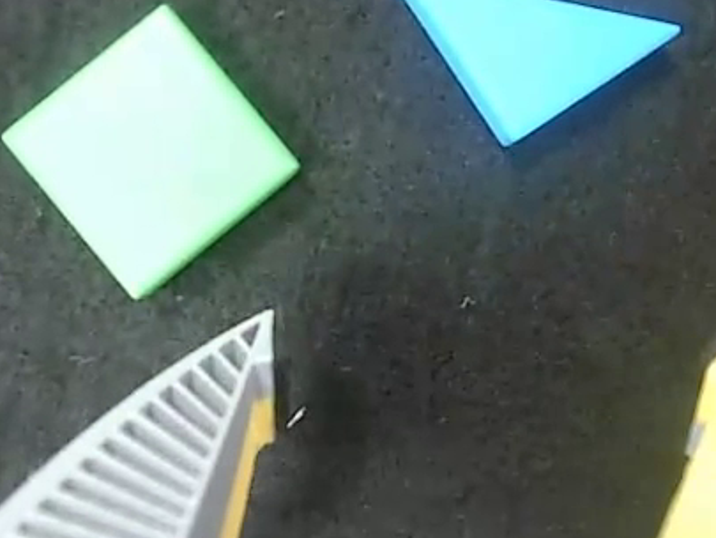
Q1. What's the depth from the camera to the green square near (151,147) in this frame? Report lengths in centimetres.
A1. 12.9 centimetres

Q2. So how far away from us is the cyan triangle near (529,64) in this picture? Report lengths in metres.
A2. 0.133 metres

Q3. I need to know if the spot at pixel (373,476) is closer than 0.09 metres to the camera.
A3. no

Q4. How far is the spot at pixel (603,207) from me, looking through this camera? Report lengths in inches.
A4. 5.6 inches

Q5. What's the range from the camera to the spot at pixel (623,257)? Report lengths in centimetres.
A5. 14.4 centimetres

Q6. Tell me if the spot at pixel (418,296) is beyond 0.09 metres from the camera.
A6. yes

